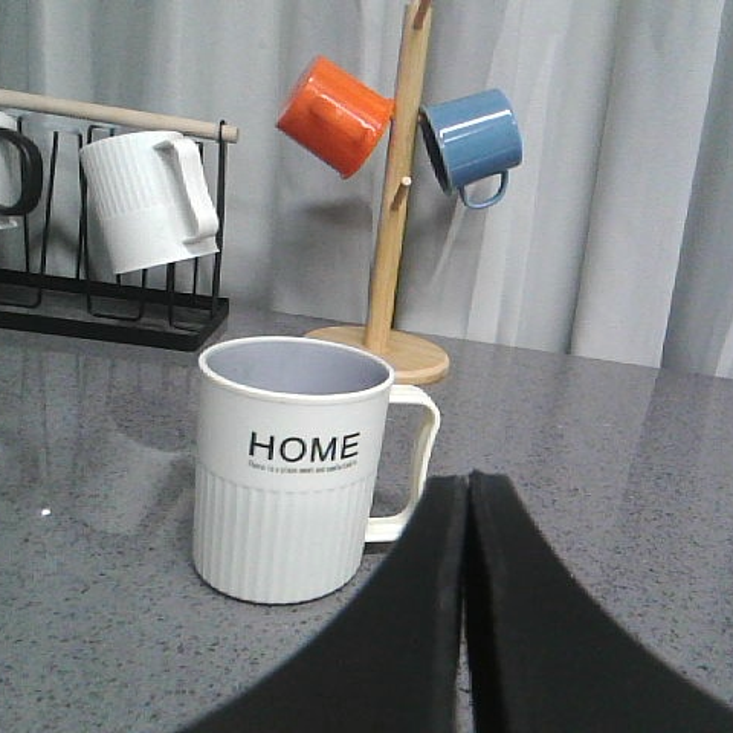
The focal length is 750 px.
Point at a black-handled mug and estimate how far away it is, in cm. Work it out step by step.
Pixel: (29, 179)
Edge pixels: (11, 116), (11, 226)
Size in the image = 226 - 116 = 110 px
True size ≈ 8.7 cm
Distance = focal length × true size / size in the image = 750 × 8.7 / 110 = 59.3 cm
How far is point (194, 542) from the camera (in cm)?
33.8
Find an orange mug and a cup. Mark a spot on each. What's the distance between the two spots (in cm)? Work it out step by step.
Orange mug: at (335, 115), depth ≈ 59.0 cm
Cup: at (290, 405), depth ≈ 29.2 cm
Difference across the image ≈ 20.7 cm
Depth difference = 59.0 - 29.2 = 29.8 cm
Total distance = √(difference across the image² + depth difference²) = √(20.7² + 29.8²) = 36.3 cm
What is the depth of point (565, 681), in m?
0.063
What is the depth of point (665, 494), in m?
0.500
